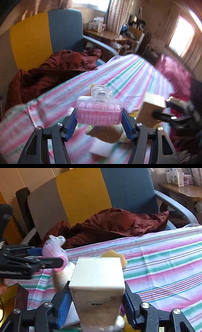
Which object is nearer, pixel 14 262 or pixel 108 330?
pixel 14 262

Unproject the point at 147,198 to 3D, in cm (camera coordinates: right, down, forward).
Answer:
(36.0, -40.0, 74.6)

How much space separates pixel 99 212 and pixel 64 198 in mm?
436

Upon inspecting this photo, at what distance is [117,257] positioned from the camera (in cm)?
28.9

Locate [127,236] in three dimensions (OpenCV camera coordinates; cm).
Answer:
(10.4, -5.3, 41.9)

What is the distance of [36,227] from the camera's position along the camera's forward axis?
953mm

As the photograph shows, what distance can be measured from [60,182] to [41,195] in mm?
221

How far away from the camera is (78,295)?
0.096 meters

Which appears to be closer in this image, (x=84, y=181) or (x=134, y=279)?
(x=134, y=279)

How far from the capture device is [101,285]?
0.303 ft

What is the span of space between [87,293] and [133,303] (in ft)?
0.134

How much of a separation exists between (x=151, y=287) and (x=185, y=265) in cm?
12.3

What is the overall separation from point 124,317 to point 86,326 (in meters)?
0.070

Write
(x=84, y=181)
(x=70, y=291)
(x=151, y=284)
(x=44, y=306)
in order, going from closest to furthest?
(x=44, y=306)
(x=70, y=291)
(x=151, y=284)
(x=84, y=181)

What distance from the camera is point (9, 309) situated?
0.887 ft

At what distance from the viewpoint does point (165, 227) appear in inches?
19.23

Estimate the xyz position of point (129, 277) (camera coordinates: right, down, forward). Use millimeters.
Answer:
(74, 69, 275)

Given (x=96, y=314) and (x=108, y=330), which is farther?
(x=108, y=330)

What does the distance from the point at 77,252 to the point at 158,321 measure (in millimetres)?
374

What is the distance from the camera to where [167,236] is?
34.0cm

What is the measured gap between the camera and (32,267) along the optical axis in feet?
0.411

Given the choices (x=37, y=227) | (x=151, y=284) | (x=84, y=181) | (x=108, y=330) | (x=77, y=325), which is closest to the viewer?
(x=108, y=330)

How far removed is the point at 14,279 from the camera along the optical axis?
40.1 cm
